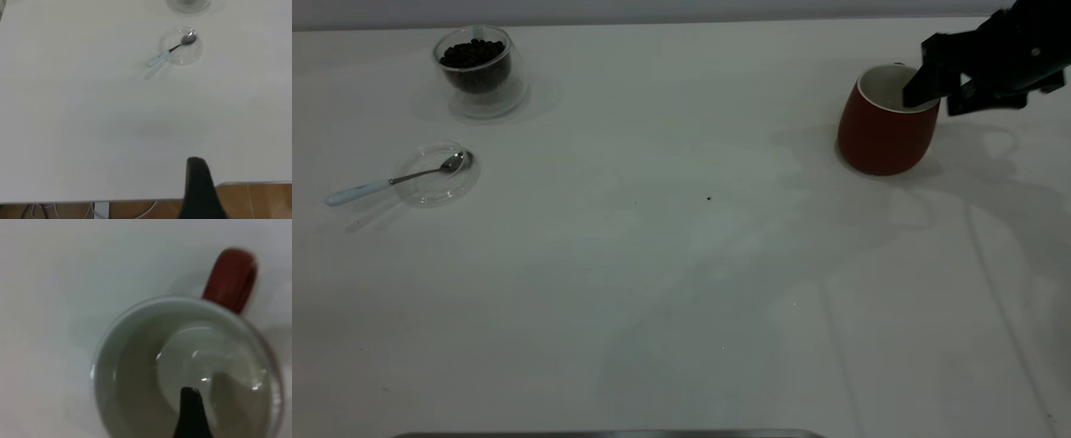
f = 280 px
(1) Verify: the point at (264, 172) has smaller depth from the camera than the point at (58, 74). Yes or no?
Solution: yes
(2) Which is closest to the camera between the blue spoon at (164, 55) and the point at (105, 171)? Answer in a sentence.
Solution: For the blue spoon at (164, 55) versus the point at (105, 171), closer to the camera is the point at (105, 171).
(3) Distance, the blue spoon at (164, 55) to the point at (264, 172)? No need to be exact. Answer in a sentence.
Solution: The Euclidean distance from the blue spoon at (164, 55) to the point at (264, 172) measures 28 centimeters.
